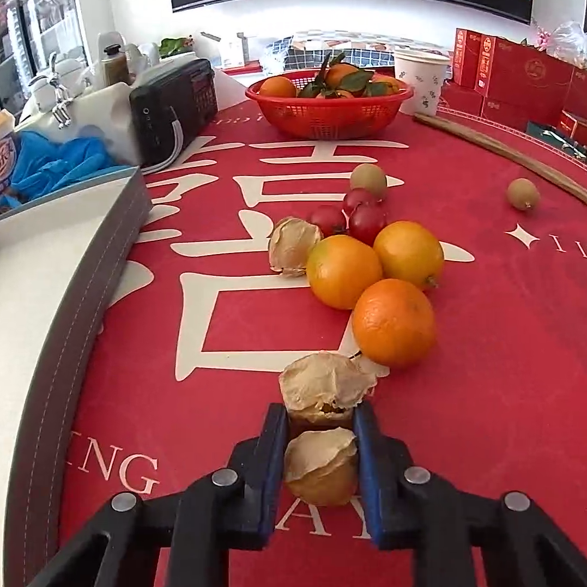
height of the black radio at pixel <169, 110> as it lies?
3.3 inches
